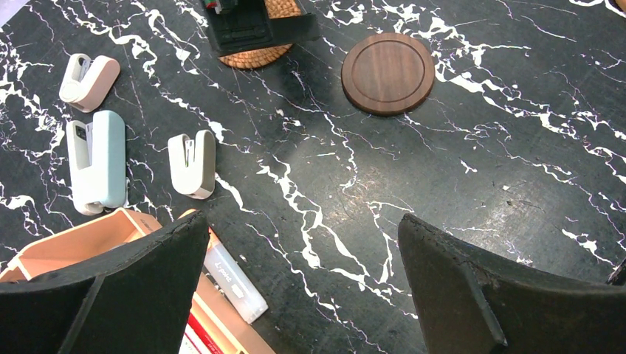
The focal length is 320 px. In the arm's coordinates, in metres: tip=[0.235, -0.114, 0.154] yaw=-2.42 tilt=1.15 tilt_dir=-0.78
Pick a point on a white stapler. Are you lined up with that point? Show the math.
White stapler: pixel (90, 77)
Spot straight below the gripper: (327, 242)
Error right in the picture ≈ -0.256 m
Error up in the picture ≈ 0.179 m
Picture right, in the arm's axes = (cos(yaw), sin(yaw)) = (cos(-2.42), sin(-2.42)) = (-0.751, -0.661)
Picture up, in the arm's axes = (-sin(yaw), cos(yaw)) = (0.661, -0.751)
Move = error right · picture right + error up · picture up = -0.256 · (-0.751, -0.661) + 0.179 · (0.661, -0.751) = (0.311, 0.035) m
New position = tip + move = (0.235, -0.114) + (0.311, 0.035) = (0.546, -0.079) m
Distance to move = √(0.311² + 0.035²) = 0.313 m
Lined up (within 0.02 m)? 0.313 ≥ 0.02, so no
